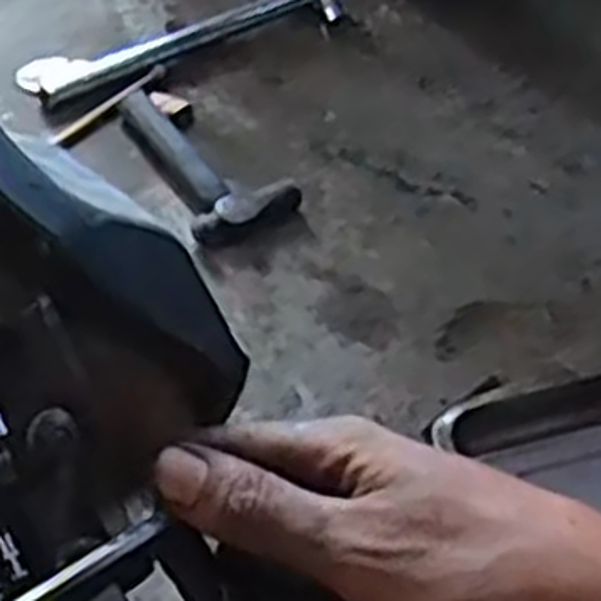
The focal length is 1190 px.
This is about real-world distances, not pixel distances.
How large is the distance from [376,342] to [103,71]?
419 millimetres

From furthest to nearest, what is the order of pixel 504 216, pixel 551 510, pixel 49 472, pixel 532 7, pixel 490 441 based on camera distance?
pixel 532 7
pixel 504 216
pixel 490 441
pixel 49 472
pixel 551 510

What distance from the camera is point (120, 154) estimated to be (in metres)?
1.151

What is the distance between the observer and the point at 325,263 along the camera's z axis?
3.529 ft

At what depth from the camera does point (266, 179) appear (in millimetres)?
1135

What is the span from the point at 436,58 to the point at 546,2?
6.14 inches

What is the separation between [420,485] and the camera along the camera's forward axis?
33.4cm

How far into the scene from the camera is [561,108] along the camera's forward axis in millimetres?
1221

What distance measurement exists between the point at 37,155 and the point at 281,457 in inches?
5.02

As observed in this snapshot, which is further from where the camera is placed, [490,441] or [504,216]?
[504,216]

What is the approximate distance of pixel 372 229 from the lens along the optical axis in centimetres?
110.6

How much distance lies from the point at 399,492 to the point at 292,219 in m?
0.775

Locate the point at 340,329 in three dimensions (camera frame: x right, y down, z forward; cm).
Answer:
(3.4, 2.3, 102.8)

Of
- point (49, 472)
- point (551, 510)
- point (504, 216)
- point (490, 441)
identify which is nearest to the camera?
point (551, 510)

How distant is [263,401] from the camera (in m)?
0.969

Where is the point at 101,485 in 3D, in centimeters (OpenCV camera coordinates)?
(-6.5, 6.0, 39.2)

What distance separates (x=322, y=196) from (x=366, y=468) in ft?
2.585

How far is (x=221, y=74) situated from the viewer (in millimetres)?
1223

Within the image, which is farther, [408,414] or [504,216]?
[504,216]

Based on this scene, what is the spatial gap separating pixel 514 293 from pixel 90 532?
72.5cm

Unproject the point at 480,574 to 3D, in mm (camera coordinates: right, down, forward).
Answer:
(45, 69, 317)

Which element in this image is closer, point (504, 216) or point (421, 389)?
point (421, 389)

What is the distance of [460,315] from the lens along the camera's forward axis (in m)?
1.049
